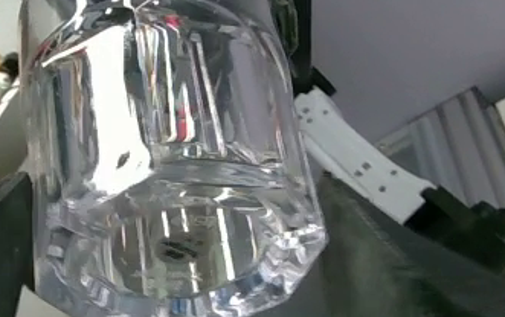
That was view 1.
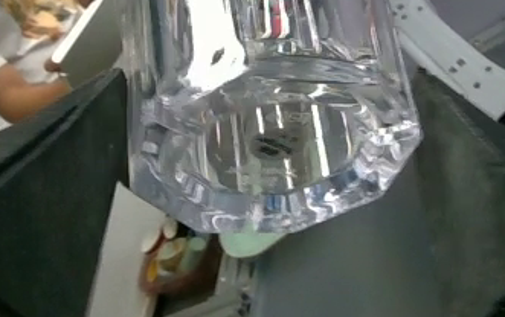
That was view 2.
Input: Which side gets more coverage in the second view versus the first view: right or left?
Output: left
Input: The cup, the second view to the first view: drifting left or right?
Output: left
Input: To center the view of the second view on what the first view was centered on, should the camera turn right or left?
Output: right
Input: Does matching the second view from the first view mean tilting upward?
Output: no
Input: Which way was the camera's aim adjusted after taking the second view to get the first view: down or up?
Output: up
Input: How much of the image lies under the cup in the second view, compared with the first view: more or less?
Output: more
